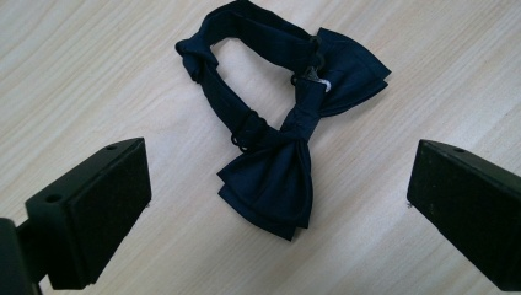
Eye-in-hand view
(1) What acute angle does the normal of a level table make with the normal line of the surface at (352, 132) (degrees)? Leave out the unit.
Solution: 0
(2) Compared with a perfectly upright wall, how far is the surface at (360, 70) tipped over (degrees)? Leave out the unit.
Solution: 84
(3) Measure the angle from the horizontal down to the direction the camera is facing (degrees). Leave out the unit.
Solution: 80
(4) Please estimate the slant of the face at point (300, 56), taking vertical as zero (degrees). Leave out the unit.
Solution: 40
